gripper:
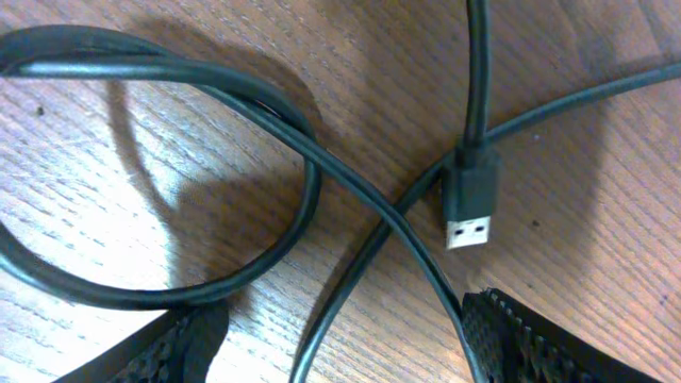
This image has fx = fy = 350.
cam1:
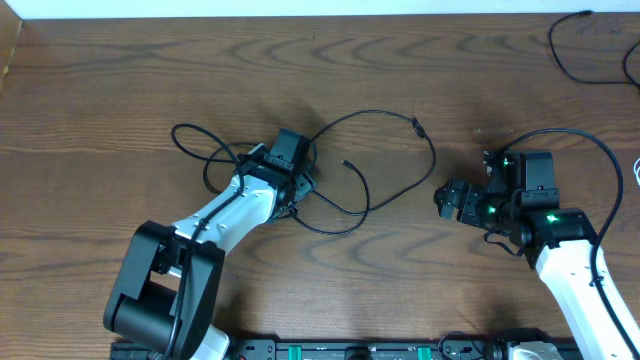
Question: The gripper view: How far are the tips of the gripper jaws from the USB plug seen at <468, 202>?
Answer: 4.6 cm

